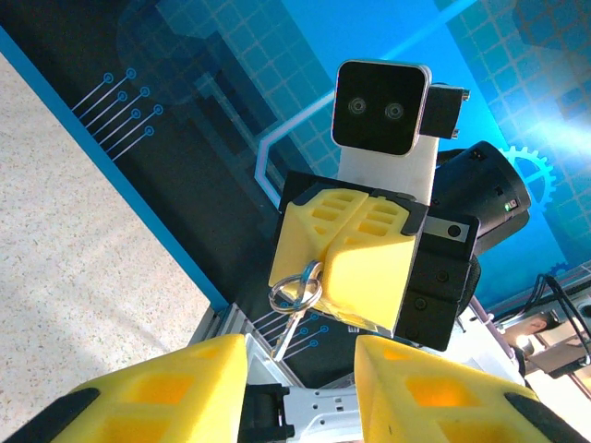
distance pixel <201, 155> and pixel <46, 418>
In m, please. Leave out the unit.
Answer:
0.635
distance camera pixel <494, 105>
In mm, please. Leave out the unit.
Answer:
586
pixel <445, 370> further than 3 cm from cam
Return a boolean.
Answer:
True
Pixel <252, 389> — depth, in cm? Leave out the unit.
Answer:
44.3
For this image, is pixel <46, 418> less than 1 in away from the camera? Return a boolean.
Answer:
False
